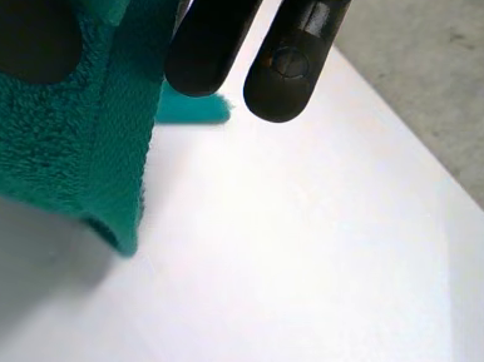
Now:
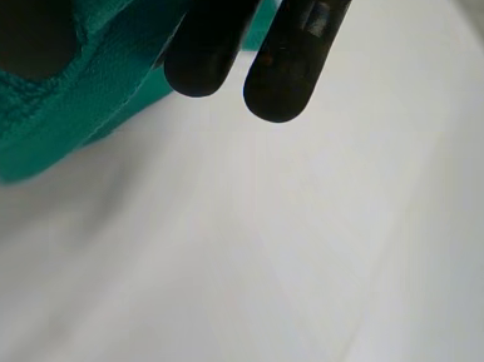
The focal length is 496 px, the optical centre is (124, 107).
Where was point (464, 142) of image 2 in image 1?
[469, 287]
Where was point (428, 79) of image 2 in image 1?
[415, 221]
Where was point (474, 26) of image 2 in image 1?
[430, 149]
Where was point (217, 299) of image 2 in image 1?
out of view
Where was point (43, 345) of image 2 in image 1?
out of view
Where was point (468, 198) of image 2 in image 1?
out of view
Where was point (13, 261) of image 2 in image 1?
out of view
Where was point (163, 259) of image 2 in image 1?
out of view
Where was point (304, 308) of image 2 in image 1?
out of view
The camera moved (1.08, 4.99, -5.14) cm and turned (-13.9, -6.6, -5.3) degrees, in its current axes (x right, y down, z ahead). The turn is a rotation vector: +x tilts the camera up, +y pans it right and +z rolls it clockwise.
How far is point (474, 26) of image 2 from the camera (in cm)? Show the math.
Match in image 1: (430, 149)
Lens distortion: too large to triangulate
Estimated depth: about 61.9 cm
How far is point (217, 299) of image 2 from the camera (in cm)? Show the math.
Match in image 1: out of view, so can't triangulate
Estimated depth: about 22.6 cm
